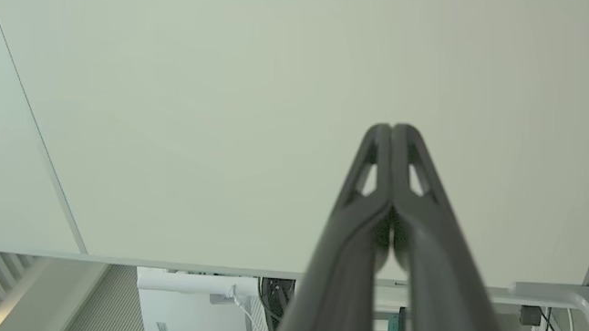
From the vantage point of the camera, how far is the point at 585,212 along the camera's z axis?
820mm

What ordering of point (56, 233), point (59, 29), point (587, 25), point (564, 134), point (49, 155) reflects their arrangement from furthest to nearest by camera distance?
point (56, 233), point (49, 155), point (59, 29), point (564, 134), point (587, 25)

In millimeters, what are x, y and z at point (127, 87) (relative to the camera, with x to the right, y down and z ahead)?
(-298, -144, 875)

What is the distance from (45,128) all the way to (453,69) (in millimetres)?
795

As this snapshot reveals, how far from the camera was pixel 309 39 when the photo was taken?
73.7cm

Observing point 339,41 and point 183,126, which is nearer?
point 339,41

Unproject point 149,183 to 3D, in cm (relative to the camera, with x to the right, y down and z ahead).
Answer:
(-29.4, 3.3, 101.3)

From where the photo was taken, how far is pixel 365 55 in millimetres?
729

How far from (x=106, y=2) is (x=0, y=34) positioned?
21.7 centimetres

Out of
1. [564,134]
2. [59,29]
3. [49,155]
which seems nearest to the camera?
[564,134]

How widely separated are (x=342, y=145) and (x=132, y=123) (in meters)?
0.40

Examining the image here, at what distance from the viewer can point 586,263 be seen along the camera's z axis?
900mm

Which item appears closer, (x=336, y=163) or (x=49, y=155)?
(x=336, y=163)

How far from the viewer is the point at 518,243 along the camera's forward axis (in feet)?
2.97

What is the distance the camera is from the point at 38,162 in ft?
3.38

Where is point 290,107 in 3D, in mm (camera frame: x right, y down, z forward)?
(-8, -107, 823)

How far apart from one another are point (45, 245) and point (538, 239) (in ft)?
3.65

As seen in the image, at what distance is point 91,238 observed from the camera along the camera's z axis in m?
1.15

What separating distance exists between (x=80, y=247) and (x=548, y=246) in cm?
106.7

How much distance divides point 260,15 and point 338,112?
0.22 meters

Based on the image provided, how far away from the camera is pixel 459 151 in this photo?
31.51 inches

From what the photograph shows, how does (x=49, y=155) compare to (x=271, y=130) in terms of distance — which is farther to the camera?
(x=49, y=155)

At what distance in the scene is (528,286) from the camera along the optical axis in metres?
0.97
